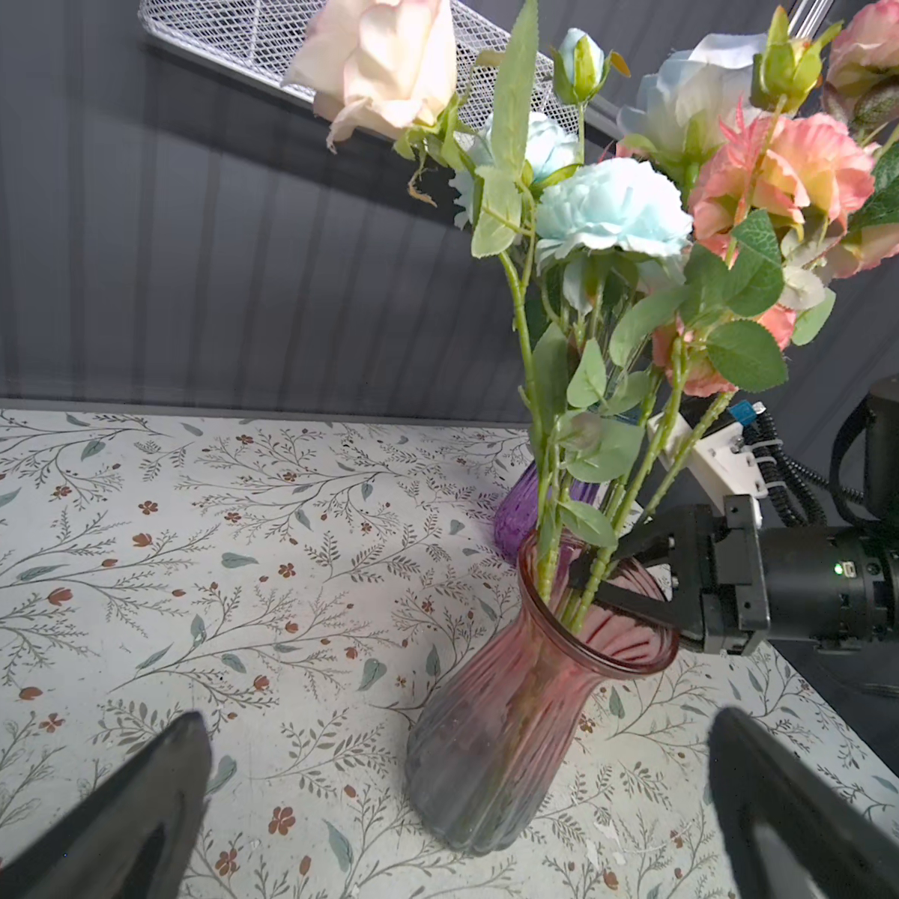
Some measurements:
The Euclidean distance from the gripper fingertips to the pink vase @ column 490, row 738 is 253 mm.
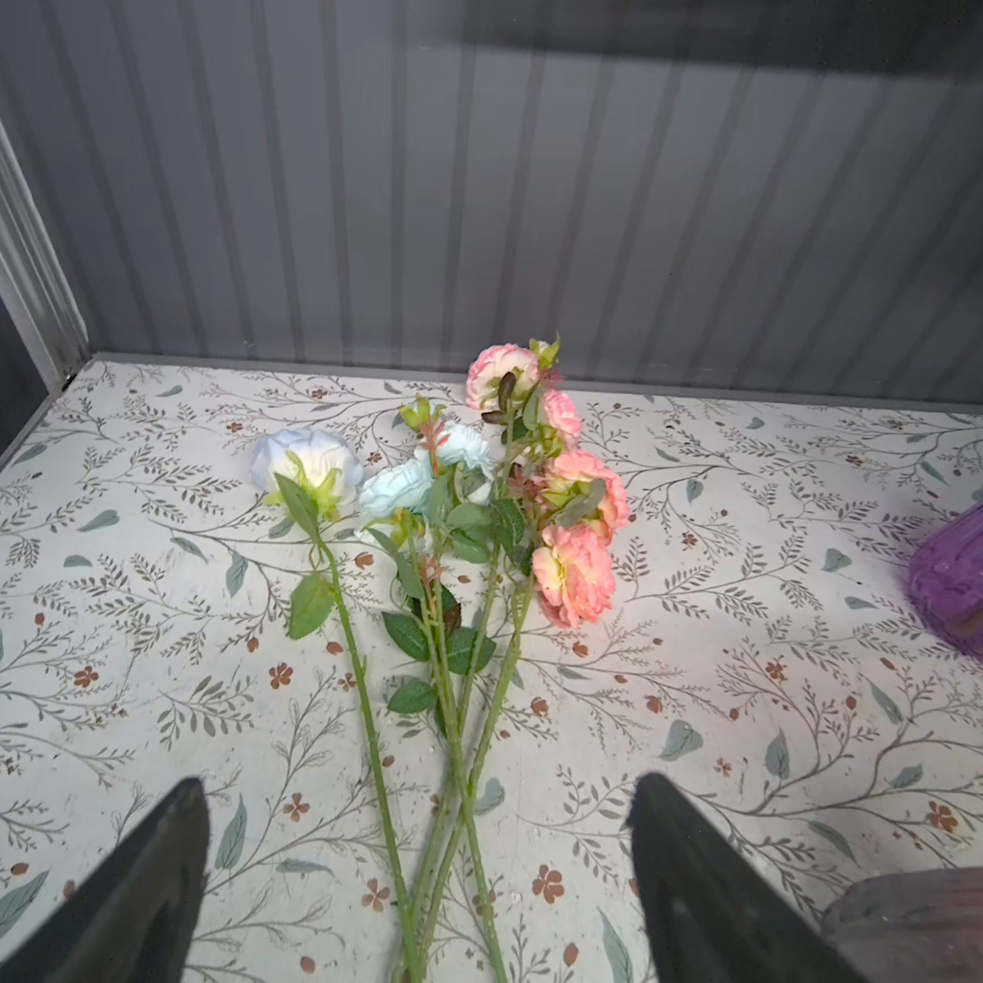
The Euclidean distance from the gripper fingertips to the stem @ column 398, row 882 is 242 mm.
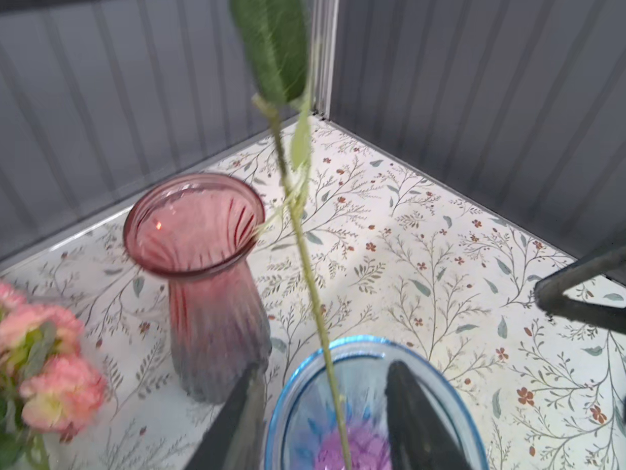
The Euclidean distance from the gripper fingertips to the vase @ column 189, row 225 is 222 mm.
